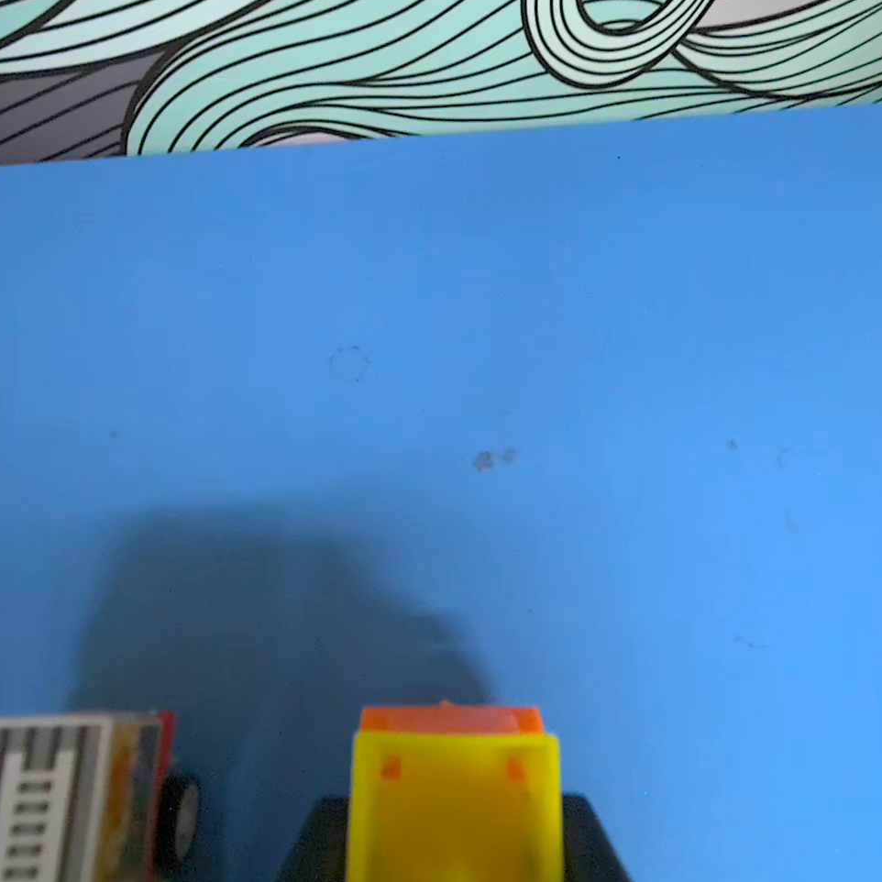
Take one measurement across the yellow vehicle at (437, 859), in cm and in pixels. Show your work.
Actual span ≈ 2.7 cm
Edge pixels: (347, 859), (563, 859)
Span in pixels = 563 − 347 = 216 px
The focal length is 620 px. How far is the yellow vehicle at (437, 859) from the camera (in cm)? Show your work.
Distance from the camera = focal length × actual span ÷ span in pixels = 620 × 2.7 ÷ 216 = 7.8 cm
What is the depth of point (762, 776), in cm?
11.8
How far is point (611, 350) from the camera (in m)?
0.150
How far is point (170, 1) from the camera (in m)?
0.282
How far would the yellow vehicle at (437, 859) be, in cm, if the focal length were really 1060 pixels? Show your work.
Distance from the camera = focal length × actual span ÷ span in pixels = 1060 × 2.7 ÷ 216 = 13.2 cm
